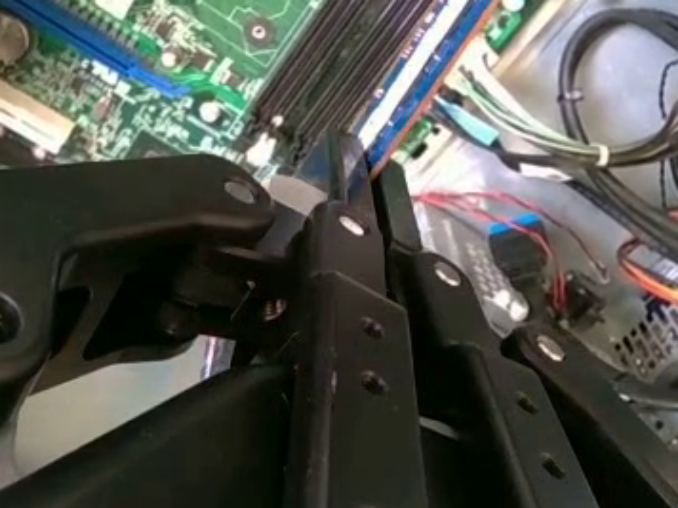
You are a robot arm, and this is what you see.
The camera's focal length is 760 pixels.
Can you see whether point 644,495 or point 280,39 is farther from the camera? point 280,39
Can you see whether point 160,113 or point 494,368 is farther from the camera? point 160,113
Can you see whether point 427,175 or point 136,50 is farther from the camera? point 427,175
